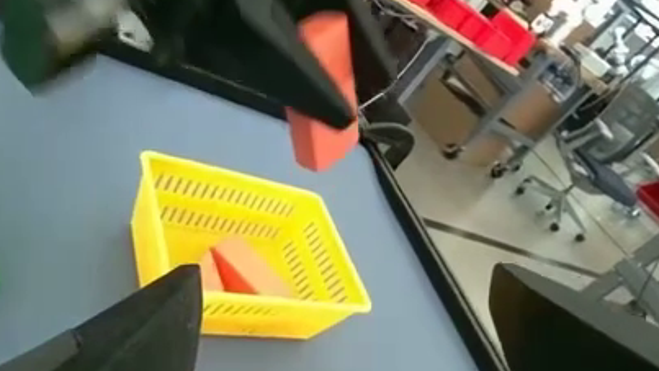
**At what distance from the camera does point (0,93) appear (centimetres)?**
roughly 36.6 centimetres

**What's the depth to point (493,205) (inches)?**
roughly 140.6 inches

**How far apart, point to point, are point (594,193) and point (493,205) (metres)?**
roughly 0.995 metres

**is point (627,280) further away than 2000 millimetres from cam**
yes

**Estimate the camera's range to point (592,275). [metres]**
roughly 3.798 metres

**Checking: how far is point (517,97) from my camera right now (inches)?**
roughly 138.5 inches

